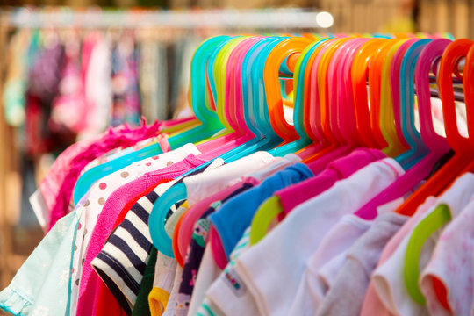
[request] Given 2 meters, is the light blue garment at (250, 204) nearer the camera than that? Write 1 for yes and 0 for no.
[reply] 1
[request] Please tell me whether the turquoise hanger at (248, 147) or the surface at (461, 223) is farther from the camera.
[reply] I think the turquoise hanger at (248, 147).
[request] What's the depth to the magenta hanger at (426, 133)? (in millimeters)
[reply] Close to 824 millimeters.
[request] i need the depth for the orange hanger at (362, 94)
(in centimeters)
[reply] Roughly 86.1 centimeters from the viewpoint.
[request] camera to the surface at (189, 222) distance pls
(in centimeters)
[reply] Approximately 78.3 centimeters.
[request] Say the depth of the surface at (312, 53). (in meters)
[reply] Roughly 0.888 meters.
